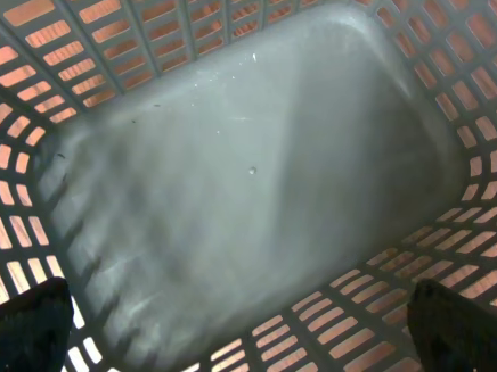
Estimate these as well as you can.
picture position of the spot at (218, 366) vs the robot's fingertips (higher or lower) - lower
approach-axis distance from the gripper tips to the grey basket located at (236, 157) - 20.8 cm
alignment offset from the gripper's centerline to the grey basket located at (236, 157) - 0.1 cm left, then 5.5 cm down
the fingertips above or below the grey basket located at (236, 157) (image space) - below
